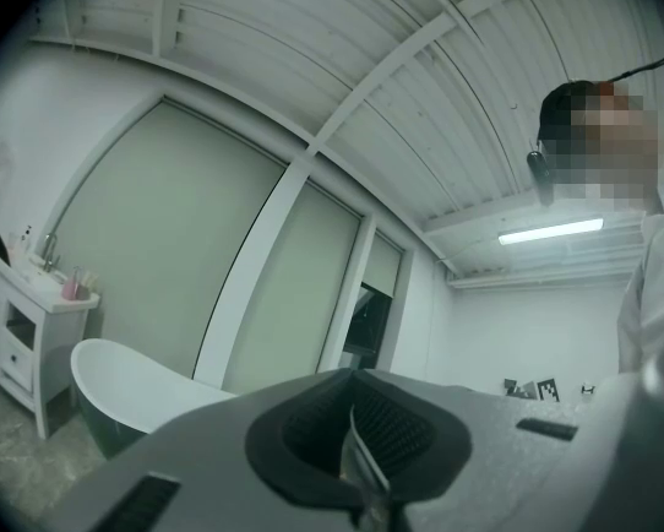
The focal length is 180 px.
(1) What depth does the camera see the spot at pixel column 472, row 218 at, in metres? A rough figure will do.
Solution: 1.69 metres
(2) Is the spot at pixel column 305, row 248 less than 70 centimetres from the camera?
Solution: nope
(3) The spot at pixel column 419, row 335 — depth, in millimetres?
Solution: 2127 millimetres
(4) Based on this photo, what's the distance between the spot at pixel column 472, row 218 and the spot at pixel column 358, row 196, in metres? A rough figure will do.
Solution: 1.29 metres
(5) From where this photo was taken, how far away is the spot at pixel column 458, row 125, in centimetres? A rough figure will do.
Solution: 108 centimetres
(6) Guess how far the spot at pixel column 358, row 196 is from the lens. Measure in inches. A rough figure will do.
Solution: 71 inches
